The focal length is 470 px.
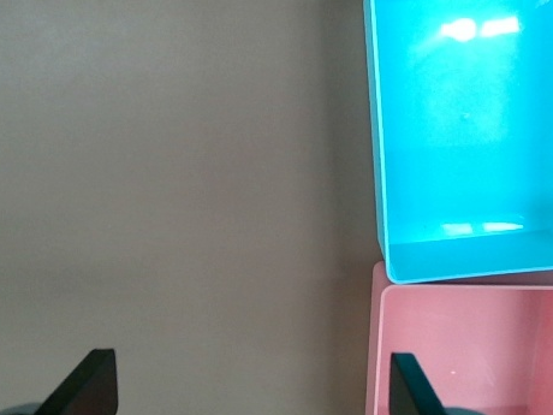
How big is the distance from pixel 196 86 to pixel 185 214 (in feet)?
0.48

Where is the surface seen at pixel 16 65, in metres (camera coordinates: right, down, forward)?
(-0.285, -0.156, 0.508)

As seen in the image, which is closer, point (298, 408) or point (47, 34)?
point (47, 34)

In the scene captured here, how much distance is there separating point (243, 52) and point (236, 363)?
0.38 m

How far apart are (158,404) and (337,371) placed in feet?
0.77

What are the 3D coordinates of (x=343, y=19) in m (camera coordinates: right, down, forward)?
(0.073, -0.206, 0.501)

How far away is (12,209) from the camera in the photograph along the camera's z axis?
1.801 ft

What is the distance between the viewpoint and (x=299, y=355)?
59.4 centimetres

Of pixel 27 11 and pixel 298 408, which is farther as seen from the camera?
pixel 298 408

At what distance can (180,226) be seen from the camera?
551 mm

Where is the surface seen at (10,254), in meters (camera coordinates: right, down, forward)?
(-0.318, 0.056, 0.562)

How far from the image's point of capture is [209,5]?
19.34 inches

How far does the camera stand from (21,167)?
1.759 feet

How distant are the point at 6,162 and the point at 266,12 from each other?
1.116ft

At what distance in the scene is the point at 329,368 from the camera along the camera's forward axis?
599 millimetres

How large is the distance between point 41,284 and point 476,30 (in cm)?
59.2

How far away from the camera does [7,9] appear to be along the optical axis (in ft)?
1.62

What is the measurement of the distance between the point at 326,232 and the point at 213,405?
273 millimetres

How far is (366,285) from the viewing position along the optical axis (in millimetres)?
575

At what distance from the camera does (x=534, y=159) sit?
53.7 cm
